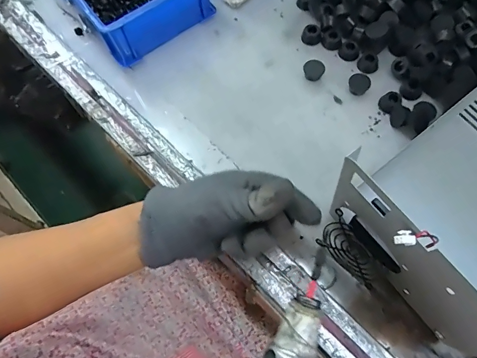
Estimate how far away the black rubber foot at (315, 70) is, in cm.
43.9
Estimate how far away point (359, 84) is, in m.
0.42
